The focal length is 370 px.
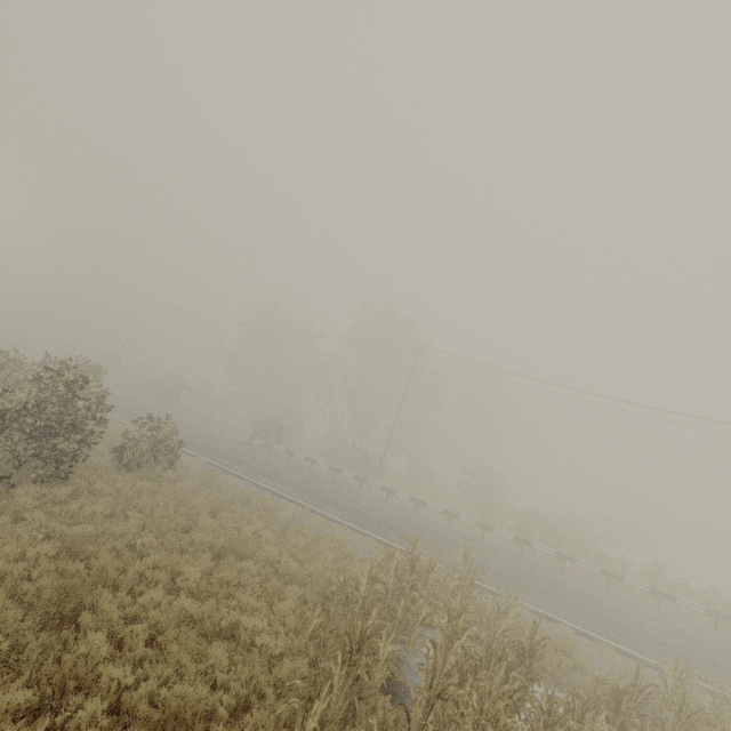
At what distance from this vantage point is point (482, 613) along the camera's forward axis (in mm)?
11023

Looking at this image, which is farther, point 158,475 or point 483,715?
point 158,475

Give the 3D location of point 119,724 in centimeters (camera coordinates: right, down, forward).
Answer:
(-333, 486, 495)

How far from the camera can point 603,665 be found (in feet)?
33.6

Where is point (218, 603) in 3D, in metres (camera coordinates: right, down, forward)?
(-3.17, 5.15, 7.90)

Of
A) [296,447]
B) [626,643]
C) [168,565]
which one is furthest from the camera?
[296,447]

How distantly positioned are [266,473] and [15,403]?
12.0 metres

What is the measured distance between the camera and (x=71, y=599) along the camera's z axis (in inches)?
256

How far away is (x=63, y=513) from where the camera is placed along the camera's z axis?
369 inches

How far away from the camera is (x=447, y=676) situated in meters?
6.93

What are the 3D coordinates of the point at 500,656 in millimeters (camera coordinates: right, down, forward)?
(2544, 5465, 6871)

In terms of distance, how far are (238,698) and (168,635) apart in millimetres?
1517

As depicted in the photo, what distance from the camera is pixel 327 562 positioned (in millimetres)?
11242

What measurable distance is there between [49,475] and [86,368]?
1144 cm

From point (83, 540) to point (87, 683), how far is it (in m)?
3.56

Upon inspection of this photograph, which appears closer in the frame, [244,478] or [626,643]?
[626,643]

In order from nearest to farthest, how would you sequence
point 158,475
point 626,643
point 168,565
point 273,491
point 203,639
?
1. point 203,639
2. point 168,565
3. point 626,643
4. point 158,475
5. point 273,491

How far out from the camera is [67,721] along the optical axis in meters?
4.72

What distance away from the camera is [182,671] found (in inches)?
225

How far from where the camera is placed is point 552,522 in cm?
2772

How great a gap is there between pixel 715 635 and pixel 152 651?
21.1 metres

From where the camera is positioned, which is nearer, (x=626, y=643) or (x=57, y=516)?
(x=57, y=516)

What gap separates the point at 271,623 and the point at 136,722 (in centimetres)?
313
